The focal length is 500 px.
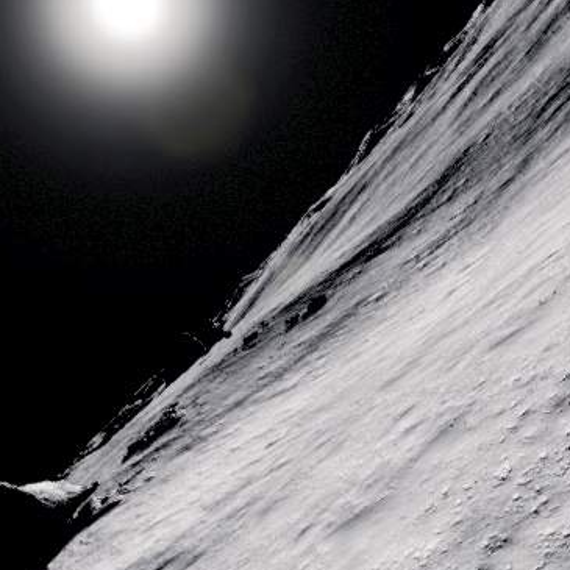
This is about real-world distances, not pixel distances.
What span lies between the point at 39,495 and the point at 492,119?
1878 inches

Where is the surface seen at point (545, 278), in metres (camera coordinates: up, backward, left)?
(0.11, -9.77, -5.33)

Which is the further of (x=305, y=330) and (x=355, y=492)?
(x=305, y=330)

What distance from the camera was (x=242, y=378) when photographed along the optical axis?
120 ft

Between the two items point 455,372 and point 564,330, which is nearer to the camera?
point 564,330

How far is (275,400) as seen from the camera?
24.8m

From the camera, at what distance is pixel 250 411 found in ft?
85.7

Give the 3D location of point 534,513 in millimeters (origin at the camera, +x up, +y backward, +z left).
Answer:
(-2001, -3978, -2192)

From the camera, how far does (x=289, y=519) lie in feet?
27.7

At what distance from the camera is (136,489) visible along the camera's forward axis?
86.2 feet

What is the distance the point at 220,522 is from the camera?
12.0 meters

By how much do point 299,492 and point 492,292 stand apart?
23.3 ft

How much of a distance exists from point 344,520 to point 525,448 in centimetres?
295

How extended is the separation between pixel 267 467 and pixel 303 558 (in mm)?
7449

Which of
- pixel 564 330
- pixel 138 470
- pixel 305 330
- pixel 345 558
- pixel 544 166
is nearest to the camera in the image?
pixel 345 558

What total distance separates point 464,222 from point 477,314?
70.3 ft

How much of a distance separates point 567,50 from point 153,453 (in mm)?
45916

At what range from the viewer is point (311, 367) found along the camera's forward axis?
26.6 metres

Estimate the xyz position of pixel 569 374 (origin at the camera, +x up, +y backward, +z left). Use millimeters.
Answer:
(-1063, -5554, -3393)

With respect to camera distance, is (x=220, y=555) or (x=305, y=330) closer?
(x=220, y=555)

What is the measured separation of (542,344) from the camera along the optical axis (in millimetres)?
6897

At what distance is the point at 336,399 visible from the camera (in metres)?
15.7

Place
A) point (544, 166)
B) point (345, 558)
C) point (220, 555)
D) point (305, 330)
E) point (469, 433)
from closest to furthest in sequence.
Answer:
point (345, 558)
point (469, 433)
point (220, 555)
point (544, 166)
point (305, 330)
